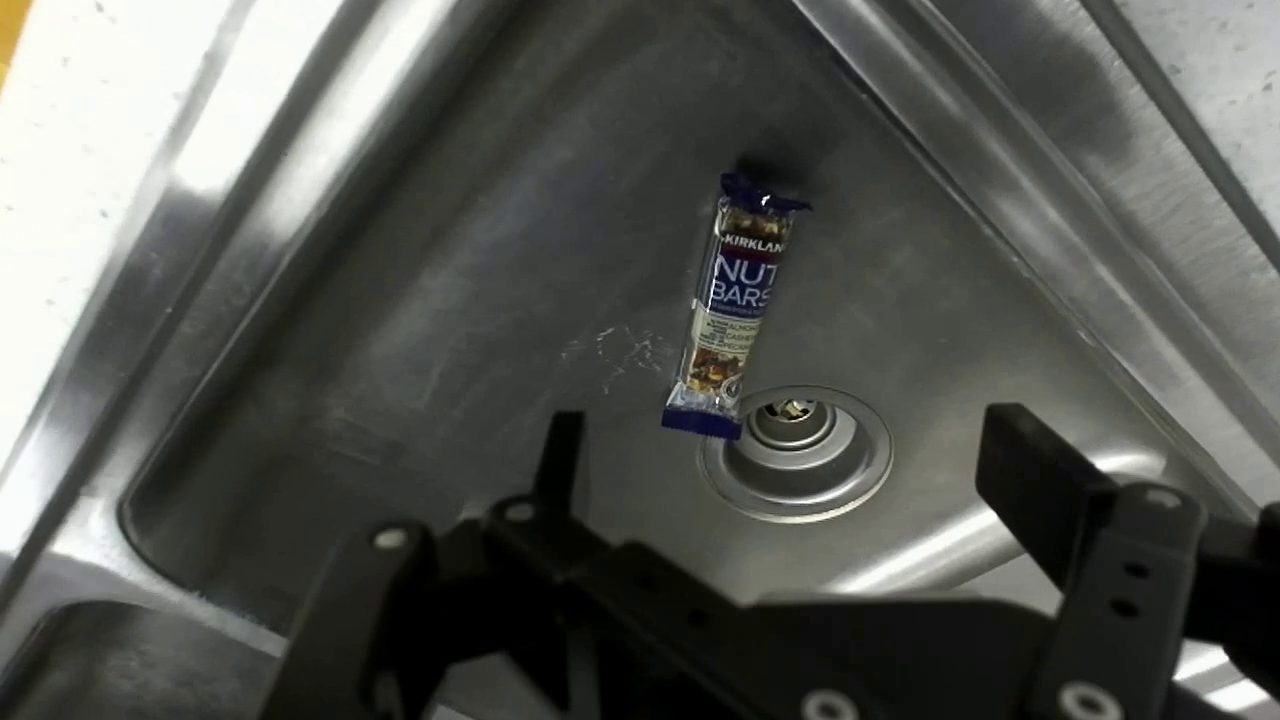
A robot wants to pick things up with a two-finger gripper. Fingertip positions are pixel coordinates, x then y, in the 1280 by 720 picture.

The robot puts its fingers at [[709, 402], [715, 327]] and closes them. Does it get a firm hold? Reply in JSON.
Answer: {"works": false, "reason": "too_narrow"}

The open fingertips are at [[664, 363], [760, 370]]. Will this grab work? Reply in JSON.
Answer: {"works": true}

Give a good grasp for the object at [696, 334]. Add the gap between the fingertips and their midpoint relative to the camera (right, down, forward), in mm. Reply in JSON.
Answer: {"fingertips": [[672, 305], [775, 320]], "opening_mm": 54, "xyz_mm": [40, -20, 375]}

